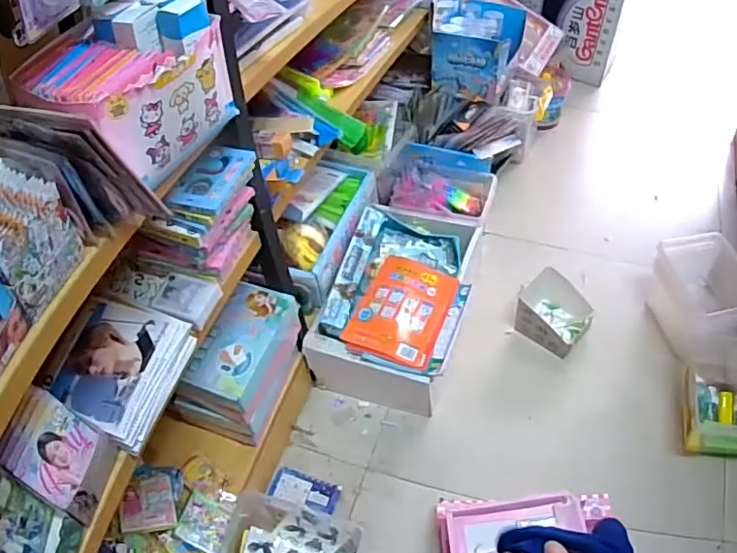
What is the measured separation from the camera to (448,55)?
1.386 m

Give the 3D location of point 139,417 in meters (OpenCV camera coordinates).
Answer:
(-0.268, 0.154, 0.629)

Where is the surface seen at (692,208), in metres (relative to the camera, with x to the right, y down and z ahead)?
(0.869, -0.183, 1.437)

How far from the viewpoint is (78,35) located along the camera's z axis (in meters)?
0.629

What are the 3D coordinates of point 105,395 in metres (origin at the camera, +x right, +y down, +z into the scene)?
(-0.320, 0.137, 0.648)

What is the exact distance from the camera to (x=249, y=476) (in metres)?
0.930

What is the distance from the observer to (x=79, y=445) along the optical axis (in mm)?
591

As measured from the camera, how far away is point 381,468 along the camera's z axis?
998 millimetres

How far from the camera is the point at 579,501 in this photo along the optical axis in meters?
0.832

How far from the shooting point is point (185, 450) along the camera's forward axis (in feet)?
3.087

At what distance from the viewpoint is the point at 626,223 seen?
137.2cm

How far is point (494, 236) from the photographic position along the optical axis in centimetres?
138.8
